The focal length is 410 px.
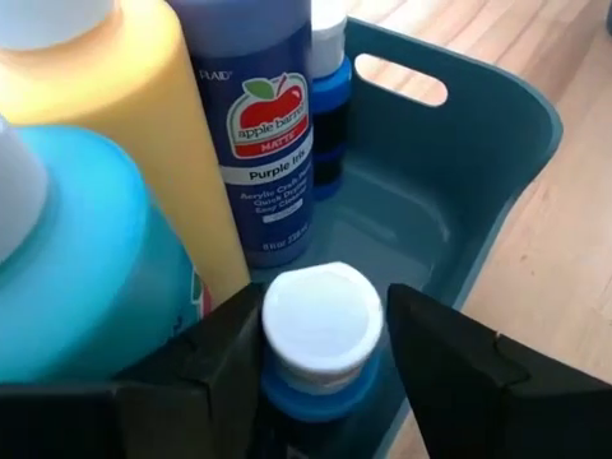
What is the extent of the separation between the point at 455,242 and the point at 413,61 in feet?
0.291

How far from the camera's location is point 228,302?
92 millimetres

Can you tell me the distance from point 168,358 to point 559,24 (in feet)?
1.250

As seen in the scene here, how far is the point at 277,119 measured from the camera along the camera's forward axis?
0.129 metres

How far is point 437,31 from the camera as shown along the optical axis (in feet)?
1.052

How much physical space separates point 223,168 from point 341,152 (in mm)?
81

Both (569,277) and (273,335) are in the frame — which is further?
(569,277)

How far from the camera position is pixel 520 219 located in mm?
226

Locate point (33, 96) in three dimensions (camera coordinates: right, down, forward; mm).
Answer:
(-50, -24, 73)

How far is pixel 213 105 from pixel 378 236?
0.124 meters

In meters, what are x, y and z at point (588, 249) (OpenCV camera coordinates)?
(0.145, 0.010, 0.216)

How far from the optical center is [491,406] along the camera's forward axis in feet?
0.199

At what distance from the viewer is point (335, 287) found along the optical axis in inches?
3.58

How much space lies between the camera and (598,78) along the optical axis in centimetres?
28.8

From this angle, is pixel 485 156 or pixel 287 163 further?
pixel 485 156

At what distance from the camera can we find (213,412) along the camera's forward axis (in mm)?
61

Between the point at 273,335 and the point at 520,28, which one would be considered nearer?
the point at 273,335

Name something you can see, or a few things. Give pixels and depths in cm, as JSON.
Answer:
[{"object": "slim blue bottle", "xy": [329, 88], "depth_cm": 17.0}, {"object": "teal rectangular plastic tray", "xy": [492, 140], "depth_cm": 18.0}, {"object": "tall yellow bottle", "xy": [105, 103], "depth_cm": 7.5}, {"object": "large light-blue bottle", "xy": [21, 267], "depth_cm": 4.9}, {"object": "red apple label", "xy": [262, 128], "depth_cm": 12.9}, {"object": "white cap", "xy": [319, 334], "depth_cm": 8.5}]
